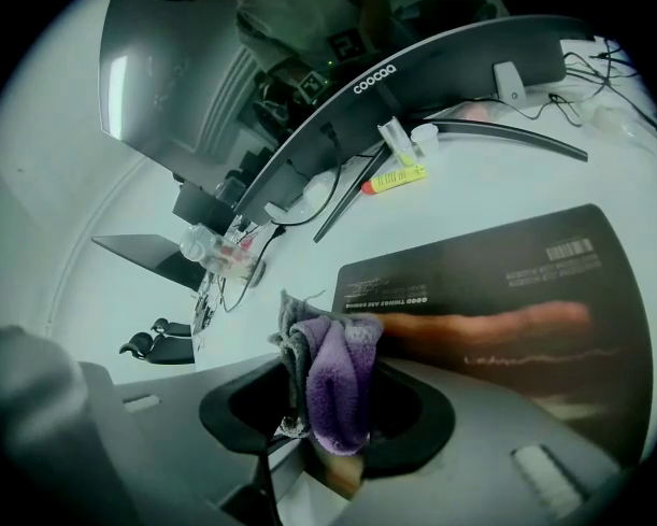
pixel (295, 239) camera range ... 12.3 in.
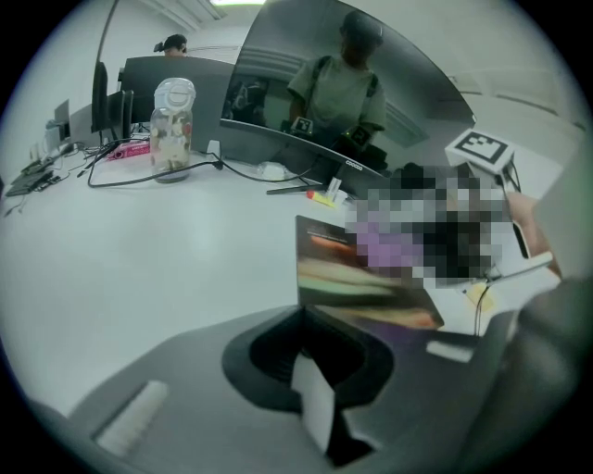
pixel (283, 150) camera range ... 14.4 in.
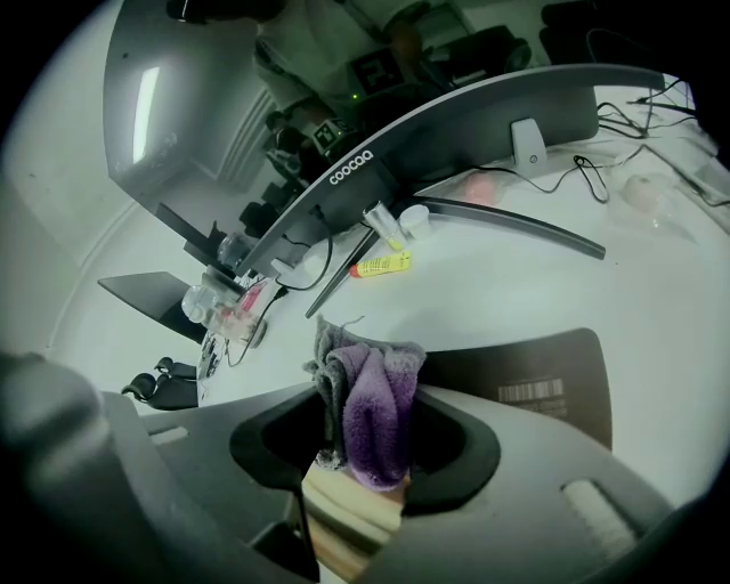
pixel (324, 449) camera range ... 3.0 in.
